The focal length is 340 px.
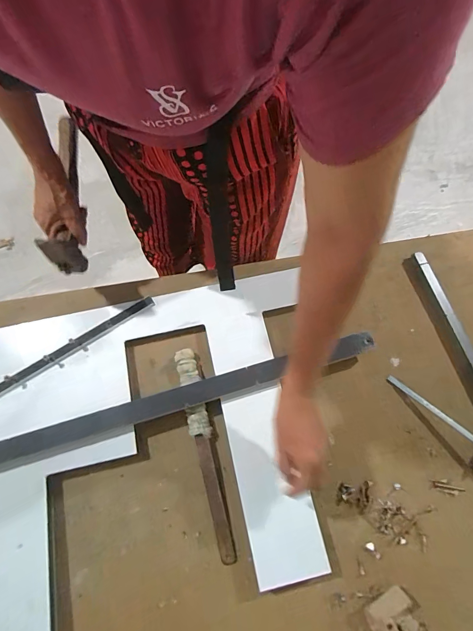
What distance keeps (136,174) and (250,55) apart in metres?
0.345

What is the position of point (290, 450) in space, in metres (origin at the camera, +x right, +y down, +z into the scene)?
(0.063, 0.157, 0.400)

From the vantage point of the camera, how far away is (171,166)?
0.379 metres

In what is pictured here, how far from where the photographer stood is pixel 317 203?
30.0cm

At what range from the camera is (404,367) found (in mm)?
562

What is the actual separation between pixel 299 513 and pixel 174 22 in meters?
0.530

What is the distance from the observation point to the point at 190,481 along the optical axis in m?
0.507

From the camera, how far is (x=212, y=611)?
0.461 metres

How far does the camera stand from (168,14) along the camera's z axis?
0.152 m

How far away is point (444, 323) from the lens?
580mm

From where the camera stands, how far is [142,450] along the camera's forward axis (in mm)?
519

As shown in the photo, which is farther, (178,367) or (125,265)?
(125,265)

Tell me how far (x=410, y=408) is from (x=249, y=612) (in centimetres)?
37.4

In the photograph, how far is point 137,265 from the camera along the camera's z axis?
1.288 metres

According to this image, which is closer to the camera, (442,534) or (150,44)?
(150,44)

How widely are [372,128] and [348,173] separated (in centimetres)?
7.5

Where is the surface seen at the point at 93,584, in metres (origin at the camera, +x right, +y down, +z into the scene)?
(-0.193, 0.361, 0.461)

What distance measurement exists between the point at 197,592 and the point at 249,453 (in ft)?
0.630

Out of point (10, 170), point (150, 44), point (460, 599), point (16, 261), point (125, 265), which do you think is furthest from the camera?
point (10, 170)

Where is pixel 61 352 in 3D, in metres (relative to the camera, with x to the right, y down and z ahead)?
(-0.278, 0.058, 0.544)

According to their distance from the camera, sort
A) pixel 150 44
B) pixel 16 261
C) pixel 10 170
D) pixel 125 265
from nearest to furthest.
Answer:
pixel 150 44, pixel 125 265, pixel 16 261, pixel 10 170

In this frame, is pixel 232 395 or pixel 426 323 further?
pixel 426 323

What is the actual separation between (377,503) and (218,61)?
56.2cm
